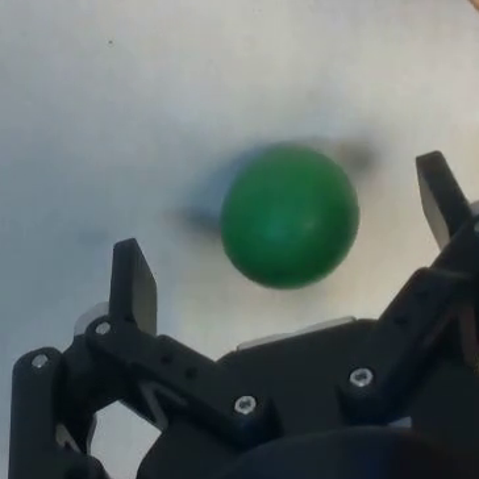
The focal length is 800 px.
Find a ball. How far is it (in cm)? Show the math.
Location: (290, 217)
Edge pixels: (258, 282), (321, 154)
Span in pixels = √((321 - 258)² + (282 - 154)²) = 143 px
Real span ≈ 4.3 cm
Depth = focal length × real span / span in pixels = 800 × 4.3 / 143 = 24.1 cm
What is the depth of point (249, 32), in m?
0.231
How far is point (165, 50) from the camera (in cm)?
23.5
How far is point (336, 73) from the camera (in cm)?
24.0
